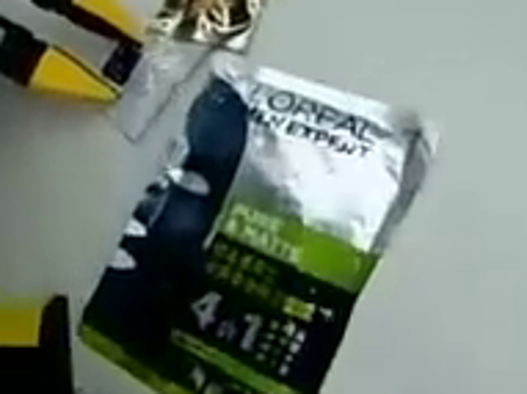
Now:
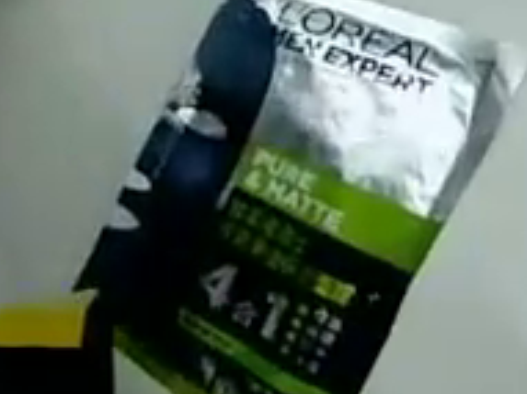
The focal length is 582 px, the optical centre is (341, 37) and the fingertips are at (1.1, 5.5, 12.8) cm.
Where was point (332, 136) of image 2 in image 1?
[293, 190]
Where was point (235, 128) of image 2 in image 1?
[216, 186]
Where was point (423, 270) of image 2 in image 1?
[366, 292]
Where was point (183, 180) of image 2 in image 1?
[174, 228]
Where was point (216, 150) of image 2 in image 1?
[201, 203]
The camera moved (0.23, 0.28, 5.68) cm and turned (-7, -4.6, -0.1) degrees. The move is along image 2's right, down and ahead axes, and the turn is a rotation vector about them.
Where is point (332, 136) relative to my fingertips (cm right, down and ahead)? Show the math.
Same point in image 1: (293, 190)
Lens distortion: too large to triangulate
Depth by eye ≈ 18.8 cm
Right of the camera = (x − centre x) × depth ÷ focal length = (332 − 341) × 18.8 ÷ 582 = -0.3 cm
Down from the camera = (y − centre y) × depth ÷ focal length = (136 − 37) × 18.8 ÷ 582 = 3.2 cm
Offset = (right, down, depth) − fingertips = (-0.3, 3.2, 18.8) − (1.1, 5.5, 12.8) = (-1.4, -2.3, 6.0) cm
If I closed now, would that point be between the fingertips? no
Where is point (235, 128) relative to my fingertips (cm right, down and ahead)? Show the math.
Same point in image 1: (216, 186)
Lens distortion: too large to triangulate
Depth by eye ≈ 20.0 cm
Right of the camera = (x − centre x) × depth ÷ focal length = (235 − 341) × 20.0 ÷ 582 = -3.6 cm
Down from the camera = (y − centre y) × depth ÷ focal length = (128 − 37) × 20.0 ÷ 582 = 3.1 cm
Offset = (right, down, depth) − fingertips = (-3.6, 3.1, 20.0) − (1.1, 5.5, 12.8) = (-4.7, -2.4, 7.2) cm
If I closed now, would that point be between the fingertips? no
